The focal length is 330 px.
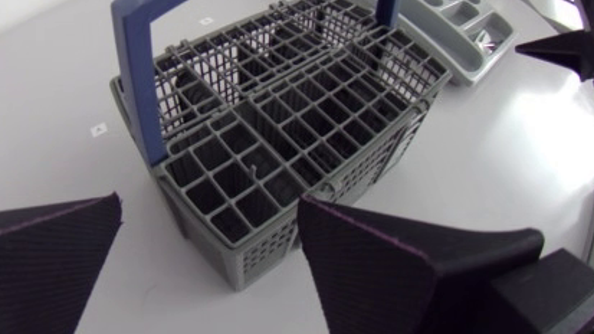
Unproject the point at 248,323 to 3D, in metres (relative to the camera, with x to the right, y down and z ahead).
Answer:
(-0.032, 0.122, 0.232)

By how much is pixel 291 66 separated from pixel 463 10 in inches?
18.97

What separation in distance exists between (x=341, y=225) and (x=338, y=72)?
16.4cm

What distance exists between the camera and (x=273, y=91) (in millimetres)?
200

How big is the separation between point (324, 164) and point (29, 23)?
604 mm

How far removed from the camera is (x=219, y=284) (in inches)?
9.63

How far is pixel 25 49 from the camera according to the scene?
1.197 feet

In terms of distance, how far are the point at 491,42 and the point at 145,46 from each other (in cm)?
60.3

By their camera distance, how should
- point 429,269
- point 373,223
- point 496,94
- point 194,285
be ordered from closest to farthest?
point 429,269 < point 373,223 < point 194,285 < point 496,94

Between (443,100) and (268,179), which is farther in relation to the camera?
(443,100)

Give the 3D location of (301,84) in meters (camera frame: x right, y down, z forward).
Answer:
(0.004, -0.052, 0.204)

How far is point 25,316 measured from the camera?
0.045 meters

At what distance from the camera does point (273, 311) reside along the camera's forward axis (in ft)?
0.787

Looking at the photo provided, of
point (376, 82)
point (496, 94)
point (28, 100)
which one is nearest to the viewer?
point (376, 82)

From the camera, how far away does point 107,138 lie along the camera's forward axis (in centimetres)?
30.1

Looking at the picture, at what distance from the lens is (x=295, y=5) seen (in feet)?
0.861

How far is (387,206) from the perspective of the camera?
0.303 meters

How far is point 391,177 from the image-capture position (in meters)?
0.322

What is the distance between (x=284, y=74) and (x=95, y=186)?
0.211 meters

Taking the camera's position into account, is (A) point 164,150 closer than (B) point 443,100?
Yes

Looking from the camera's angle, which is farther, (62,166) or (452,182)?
(452,182)

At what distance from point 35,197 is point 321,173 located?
0.926ft

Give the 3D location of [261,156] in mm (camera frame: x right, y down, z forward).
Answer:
(-20, -6, 178)
